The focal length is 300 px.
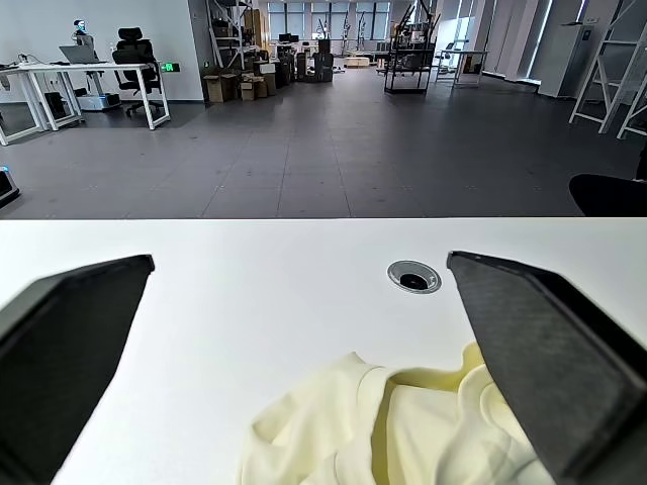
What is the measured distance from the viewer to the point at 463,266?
89mm

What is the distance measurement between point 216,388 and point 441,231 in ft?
1.243

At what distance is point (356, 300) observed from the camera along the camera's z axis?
1.154 ft

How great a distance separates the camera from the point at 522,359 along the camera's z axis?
0.208 ft

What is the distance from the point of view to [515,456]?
214 millimetres

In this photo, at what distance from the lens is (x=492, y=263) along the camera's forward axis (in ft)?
0.252

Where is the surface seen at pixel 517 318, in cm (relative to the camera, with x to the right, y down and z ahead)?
(4.1, 1.3, 6.6)

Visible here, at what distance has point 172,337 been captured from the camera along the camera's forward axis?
1.008 ft

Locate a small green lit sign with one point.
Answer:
[169, 66]

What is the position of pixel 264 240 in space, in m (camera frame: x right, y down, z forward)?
(-0.086, -0.024, 0.441)

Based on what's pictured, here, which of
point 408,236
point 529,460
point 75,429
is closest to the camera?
point 75,429

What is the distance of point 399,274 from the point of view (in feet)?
1.285

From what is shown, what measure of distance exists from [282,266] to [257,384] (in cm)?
16.6

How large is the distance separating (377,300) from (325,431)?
0.158 m

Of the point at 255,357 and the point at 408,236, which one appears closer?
the point at 255,357

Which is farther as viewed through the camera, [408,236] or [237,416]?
[408,236]

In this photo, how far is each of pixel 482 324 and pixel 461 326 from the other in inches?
10.59

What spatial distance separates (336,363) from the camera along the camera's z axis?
0.282 meters
